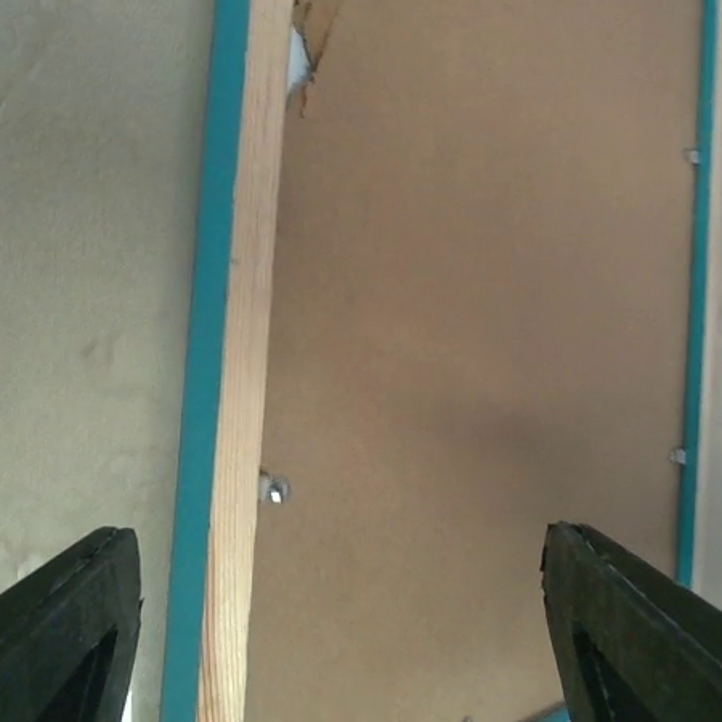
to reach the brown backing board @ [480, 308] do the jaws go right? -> Yes
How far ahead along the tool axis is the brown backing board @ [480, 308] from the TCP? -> Approximately 6.6 in
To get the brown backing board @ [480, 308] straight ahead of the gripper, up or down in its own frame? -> Down
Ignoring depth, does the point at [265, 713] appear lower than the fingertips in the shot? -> Yes
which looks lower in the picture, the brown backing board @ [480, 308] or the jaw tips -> The jaw tips
